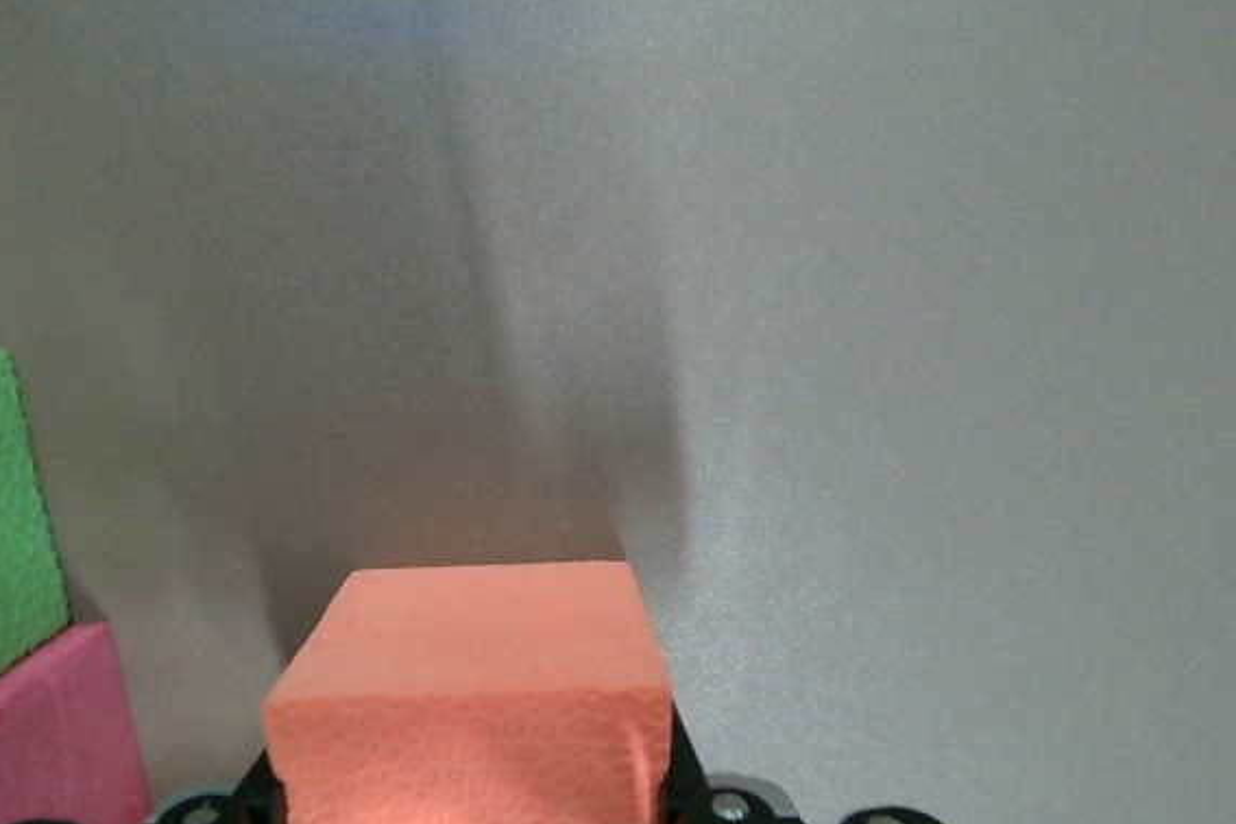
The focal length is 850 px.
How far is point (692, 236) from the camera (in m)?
0.173
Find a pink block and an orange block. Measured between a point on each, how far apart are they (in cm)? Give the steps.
Pink block: pixel (42, 744), depth ≈ 15.4 cm
Orange block: pixel (467, 718), depth ≈ 11.7 cm
Difference across the image ≈ 8.4 cm
Depth difference = 15.4 − 11.7 = 3.7 cm
Distance = √(difference across the image² + depth difference²) = √(8.4² + 3.7²) = 9.2 cm
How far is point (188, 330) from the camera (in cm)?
17.4
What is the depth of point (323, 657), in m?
0.132
